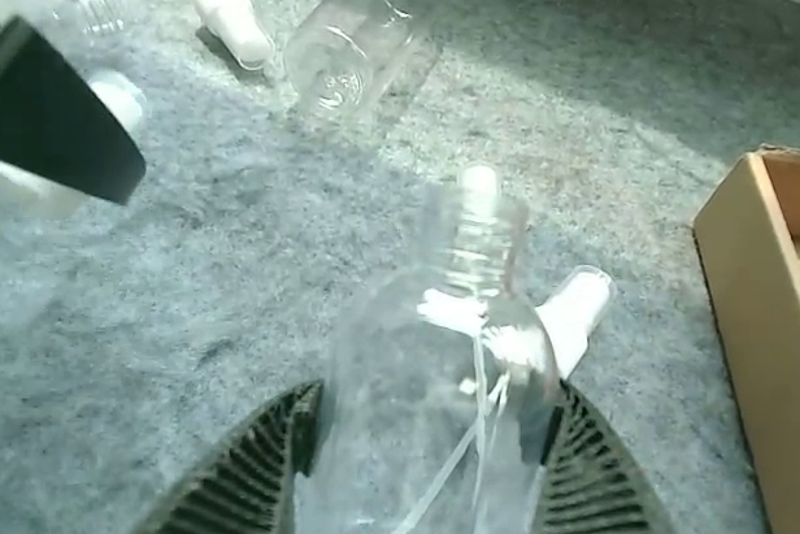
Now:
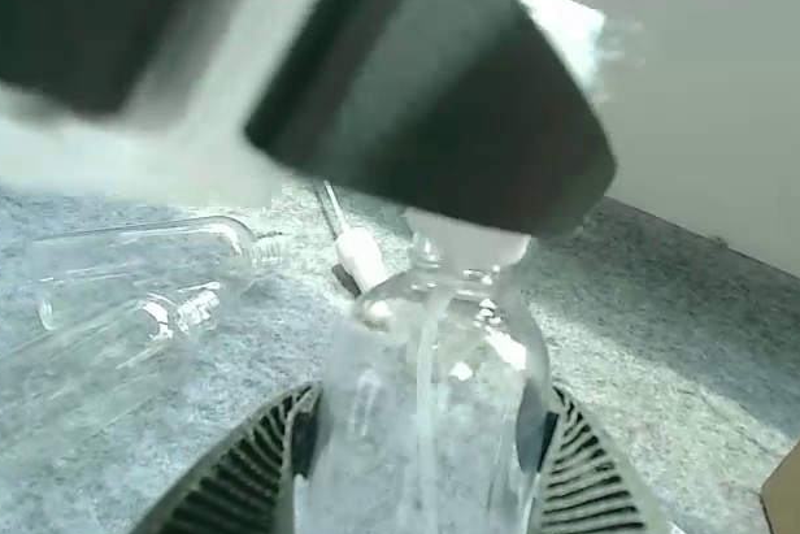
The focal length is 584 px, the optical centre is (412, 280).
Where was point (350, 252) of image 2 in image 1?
[210, 3]
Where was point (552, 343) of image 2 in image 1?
[469, 93]
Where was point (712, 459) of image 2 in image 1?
[644, 198]
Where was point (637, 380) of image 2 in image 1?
[565, 123]
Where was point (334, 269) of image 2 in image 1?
[198, 33]
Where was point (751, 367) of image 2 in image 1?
[691, 94]
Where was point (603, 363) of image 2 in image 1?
[528, 109]
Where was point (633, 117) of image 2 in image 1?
out of view
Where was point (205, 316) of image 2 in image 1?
hidden
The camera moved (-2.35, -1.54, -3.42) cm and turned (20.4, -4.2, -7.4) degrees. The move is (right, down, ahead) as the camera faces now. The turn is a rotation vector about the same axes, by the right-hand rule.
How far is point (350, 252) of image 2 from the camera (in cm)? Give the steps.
Match in image 1: (210, 3)
Lens distortion: small
Corrected for the turn = (210, 3) rotated by (-20.4, 4.2, 7.4) degrees = (294, 214)
Disparity in x = 294 - 350 = -56 px
Pixels from centre = 294 - 412 = -118 px
Depth = (focal length * move right - pixels from centre * move ahead) / disparity = (584 * (-2.35) - (-118) * (-3.42)) / (-56) = (-1372.4 - 403.56) / (-56) = -1775.96 / (-56) = 31.7 cm
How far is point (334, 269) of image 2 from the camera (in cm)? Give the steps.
Match in image 1: (198, 33)
Lens distortion: small
Corrected for the turn = (198, 33) rotated by (-20.4, 4.2, 7.4) degrees = (278, 237)
Disparity in x = 278 - 334 = -56 px
Pixels from centre = 278 - 412 = -134 px
Depth = (focal length * move right - pixels from centre * move ahead) / disparity = (584 * (-2.35) - (-134) * (-3.42)) / (-56) = (-1372.4 - 458.28) / (-56) = -1830.68 / (-56) = 32.7 cm
